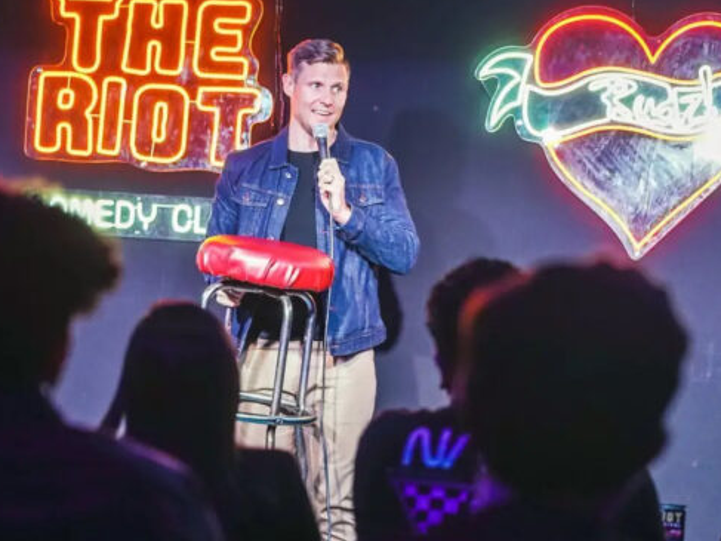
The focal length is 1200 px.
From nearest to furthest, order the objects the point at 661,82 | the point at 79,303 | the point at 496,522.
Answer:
1. the point at 496,522
2. the point at 79,303
3. the point at 661,82

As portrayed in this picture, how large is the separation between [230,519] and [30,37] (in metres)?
4.22

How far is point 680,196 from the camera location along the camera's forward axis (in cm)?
558

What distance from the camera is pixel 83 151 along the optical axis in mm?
5780

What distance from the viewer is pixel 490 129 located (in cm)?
568

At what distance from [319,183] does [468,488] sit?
6.60 feet

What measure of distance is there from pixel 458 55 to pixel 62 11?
75.7 inches

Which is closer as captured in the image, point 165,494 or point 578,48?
point 165,494

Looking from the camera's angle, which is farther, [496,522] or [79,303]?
[79,303]

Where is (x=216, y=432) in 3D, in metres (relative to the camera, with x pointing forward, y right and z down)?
(2.33, -0.28, 0.31)

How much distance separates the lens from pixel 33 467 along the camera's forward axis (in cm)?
143

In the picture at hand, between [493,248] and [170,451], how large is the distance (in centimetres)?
355

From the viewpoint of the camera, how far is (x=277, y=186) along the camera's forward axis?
502cm

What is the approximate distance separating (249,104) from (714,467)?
2.76 metres

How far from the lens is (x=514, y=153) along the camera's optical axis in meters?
5.69

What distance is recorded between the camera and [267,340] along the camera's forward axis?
16.2ft

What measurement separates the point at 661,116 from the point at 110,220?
2.66 m

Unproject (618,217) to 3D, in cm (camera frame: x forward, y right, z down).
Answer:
(561, 120, -25)

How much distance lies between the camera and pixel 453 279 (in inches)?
113

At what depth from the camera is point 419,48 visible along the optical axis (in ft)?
18.8

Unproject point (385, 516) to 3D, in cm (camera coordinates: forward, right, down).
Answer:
(255, 5, 52)

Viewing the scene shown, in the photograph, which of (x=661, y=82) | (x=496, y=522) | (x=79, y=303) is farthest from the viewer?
(x=661, y=82)

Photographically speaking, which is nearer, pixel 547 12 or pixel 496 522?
pixel 496 522
